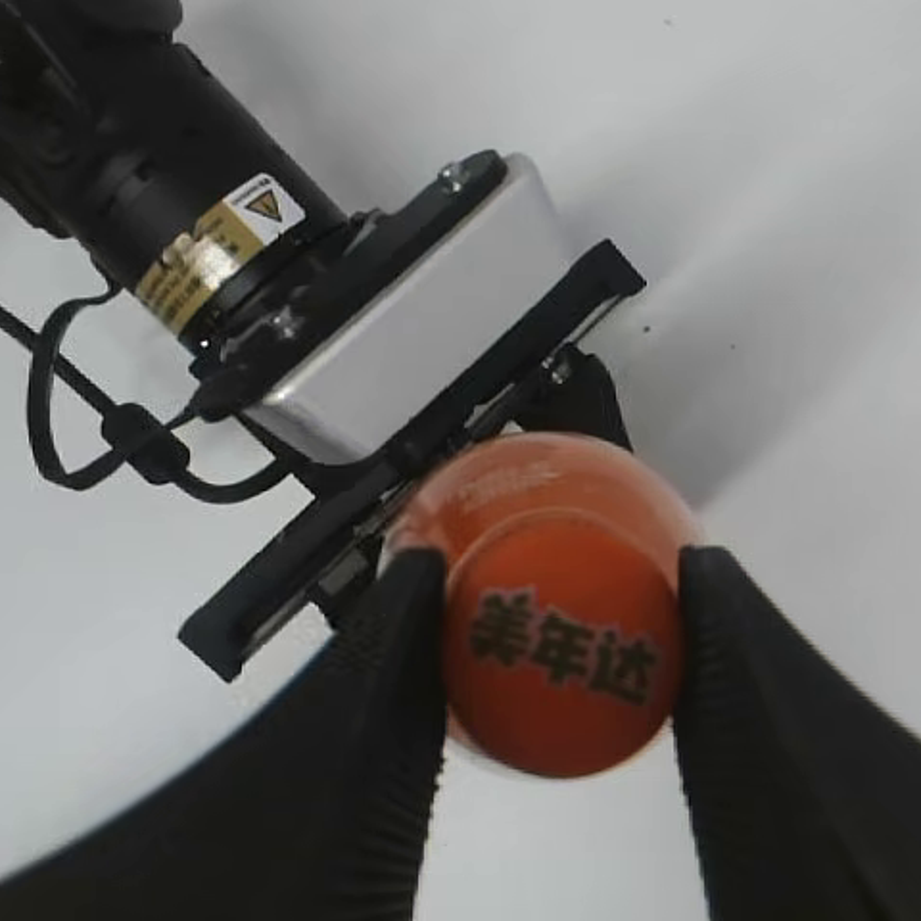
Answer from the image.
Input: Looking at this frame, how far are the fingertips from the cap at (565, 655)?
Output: 1.4 cm
